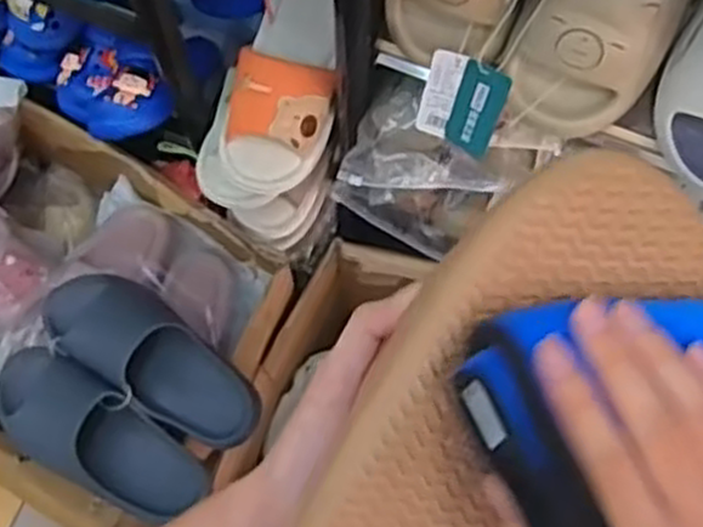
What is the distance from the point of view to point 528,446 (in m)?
0.317

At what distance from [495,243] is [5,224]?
930 mm

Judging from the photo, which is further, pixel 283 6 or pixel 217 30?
pixel 217 30

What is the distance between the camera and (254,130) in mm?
896

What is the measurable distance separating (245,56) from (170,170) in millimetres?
252

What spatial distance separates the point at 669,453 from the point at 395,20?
0.549m

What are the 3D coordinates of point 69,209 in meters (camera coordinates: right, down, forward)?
(-0.427, -0.082, 1.301)

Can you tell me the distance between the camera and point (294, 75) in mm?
895

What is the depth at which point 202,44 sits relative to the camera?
103.5 cm

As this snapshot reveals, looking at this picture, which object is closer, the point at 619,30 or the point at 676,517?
the point at 676,517

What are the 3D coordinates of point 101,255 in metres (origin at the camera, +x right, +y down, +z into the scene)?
(-0.309, -0.010, 1.063)

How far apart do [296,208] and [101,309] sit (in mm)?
257

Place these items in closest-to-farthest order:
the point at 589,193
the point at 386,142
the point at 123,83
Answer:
the point at 589,193, the point at 386,142, the point at 123,83

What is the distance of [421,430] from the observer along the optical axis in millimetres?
353

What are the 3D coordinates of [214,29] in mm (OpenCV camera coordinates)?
(-176, -299, 1102)

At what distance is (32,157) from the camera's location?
1282mm

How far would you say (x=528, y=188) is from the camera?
0.353 metres

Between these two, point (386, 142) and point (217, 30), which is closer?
point (386, 142)

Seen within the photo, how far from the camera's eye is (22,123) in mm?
1102

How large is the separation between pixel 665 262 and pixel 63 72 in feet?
2.804

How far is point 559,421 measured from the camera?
32.1cm

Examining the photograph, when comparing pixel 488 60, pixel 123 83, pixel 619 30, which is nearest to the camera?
pixel 619 30

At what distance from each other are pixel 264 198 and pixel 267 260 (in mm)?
74
